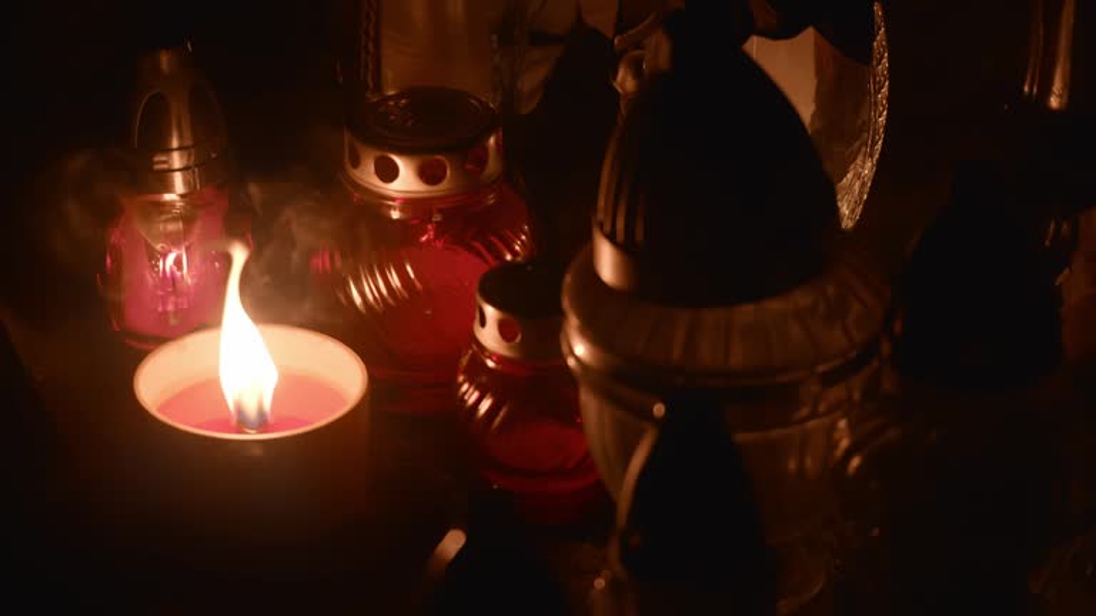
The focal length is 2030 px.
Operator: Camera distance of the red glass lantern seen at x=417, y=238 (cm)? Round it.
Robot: 78
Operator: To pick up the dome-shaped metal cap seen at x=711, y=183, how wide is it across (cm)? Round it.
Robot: 9
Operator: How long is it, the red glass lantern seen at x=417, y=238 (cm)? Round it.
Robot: 13
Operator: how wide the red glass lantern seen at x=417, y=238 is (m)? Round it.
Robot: 0.07
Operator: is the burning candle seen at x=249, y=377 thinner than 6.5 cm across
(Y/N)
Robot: N
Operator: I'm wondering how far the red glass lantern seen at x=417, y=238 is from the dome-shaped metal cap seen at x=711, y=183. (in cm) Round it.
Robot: 20
